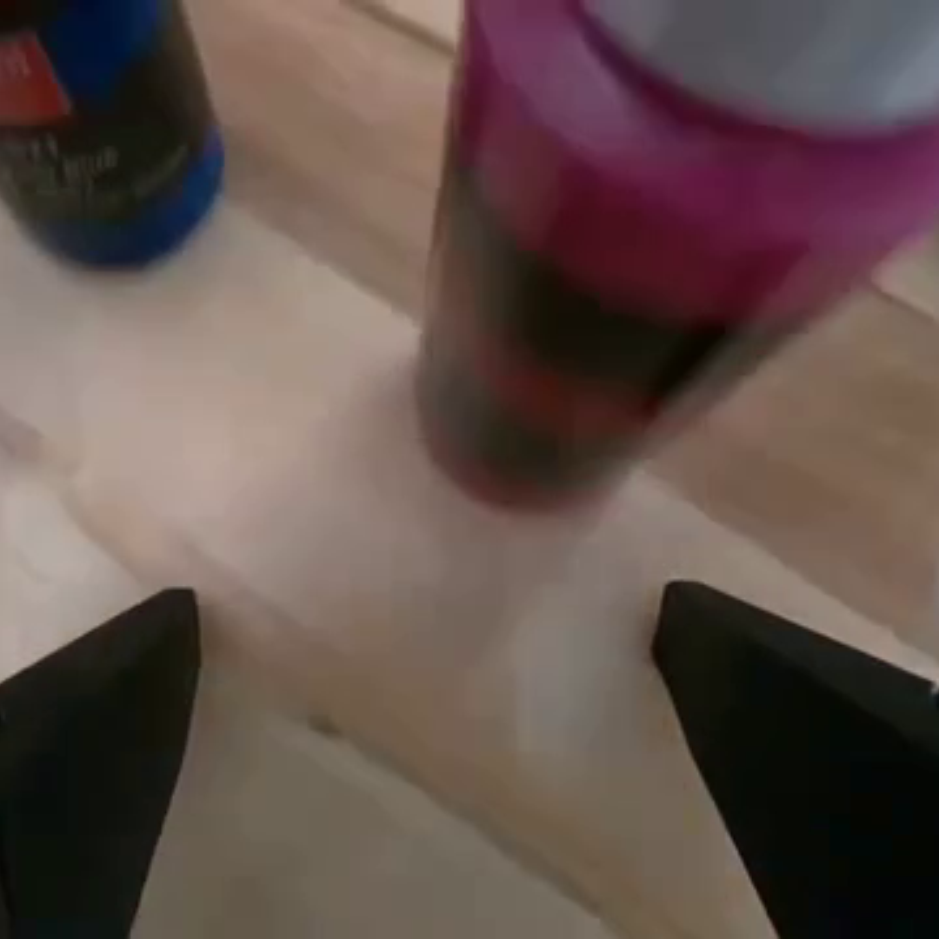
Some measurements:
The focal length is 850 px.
Input: If the arm drove the camera straight at either of the magenta paint bottle located at (710, 144) or the dark blue bottle located at (56, 79) at the same speed, which would leave less time to stop before impact?
A: the magenta paint bottle B: the dark blue bottle
Output: A
Input: Does hugging the left side of the frame give less or more clearance from the dark blue bottle located at (56, 79) than hugging the right side?
A: less B: more
Output: A
Input: Is the dark blue bottle located at (56, 79) more or less of a hazard to an arm working on the right side of the view than to one on the left?
A: less B: more
Output: A
Input: Laying a cloth over one half of the frame, right or left, which half leaves the magenta paint bottle located at (710, 144) covered?
A: left B: right
Output: B
